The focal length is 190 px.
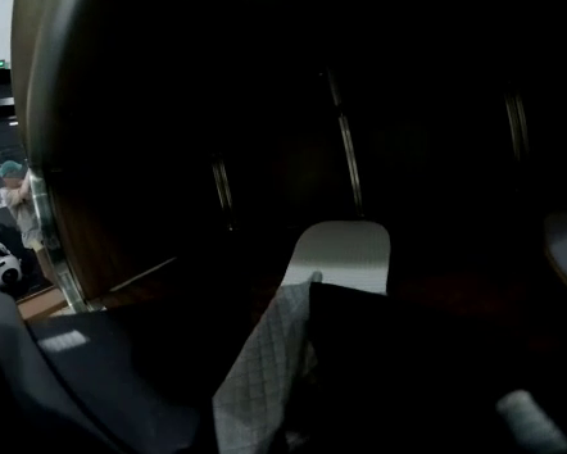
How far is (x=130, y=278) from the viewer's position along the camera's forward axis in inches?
12.64

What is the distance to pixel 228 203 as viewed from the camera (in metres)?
0.559

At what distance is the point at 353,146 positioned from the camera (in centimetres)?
36.5

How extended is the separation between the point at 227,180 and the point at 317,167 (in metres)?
0.270

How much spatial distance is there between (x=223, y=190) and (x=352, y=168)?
1.190 ft

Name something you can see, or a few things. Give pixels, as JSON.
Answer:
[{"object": "slipper", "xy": [344, 255]}]

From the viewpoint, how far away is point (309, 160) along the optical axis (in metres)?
0.424

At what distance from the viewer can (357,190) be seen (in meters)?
0.398

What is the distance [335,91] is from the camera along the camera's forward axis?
0.330 metres

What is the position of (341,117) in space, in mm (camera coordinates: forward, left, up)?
(349, -123, 222)

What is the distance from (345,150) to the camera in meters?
0.374

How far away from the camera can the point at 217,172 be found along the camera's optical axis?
0.533 m

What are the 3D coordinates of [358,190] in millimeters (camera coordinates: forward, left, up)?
(397, -162, 75)
